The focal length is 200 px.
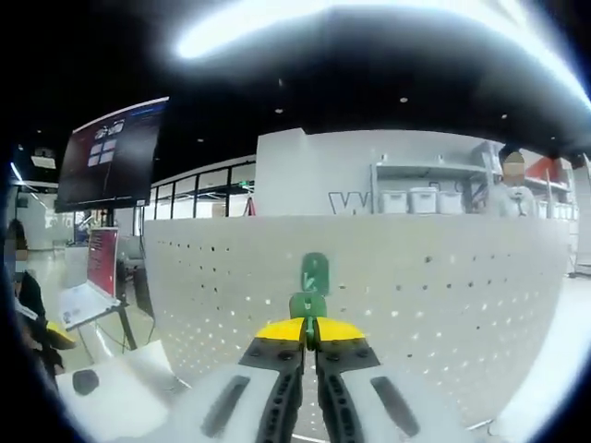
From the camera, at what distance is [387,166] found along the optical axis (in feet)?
6.43

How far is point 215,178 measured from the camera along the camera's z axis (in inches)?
162.42

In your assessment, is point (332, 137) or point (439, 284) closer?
point (439, 284)

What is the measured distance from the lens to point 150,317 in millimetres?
1514

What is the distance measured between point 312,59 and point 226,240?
6.977 ft

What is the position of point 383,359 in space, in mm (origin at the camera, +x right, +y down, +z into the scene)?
(78, 136, 156)

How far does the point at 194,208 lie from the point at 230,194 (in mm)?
1270

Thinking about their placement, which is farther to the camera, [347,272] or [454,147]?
[454,147]

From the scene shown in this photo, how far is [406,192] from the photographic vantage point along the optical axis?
187.2 cm

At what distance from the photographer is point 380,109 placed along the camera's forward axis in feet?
6.98

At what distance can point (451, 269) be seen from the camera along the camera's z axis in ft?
0.46

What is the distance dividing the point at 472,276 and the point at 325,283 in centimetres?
14.7

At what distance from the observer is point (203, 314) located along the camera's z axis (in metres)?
0.23

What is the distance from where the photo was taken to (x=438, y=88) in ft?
4.82

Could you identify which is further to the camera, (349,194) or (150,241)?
(349,194)

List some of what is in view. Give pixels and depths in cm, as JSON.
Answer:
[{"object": "green hook", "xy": [308, 305], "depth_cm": 12.4}, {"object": "white pegboard", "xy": [416, 295], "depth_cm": 15.0}]

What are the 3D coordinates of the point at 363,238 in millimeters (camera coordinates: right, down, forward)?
(49, 10, 166)

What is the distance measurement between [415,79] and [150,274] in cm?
259.7
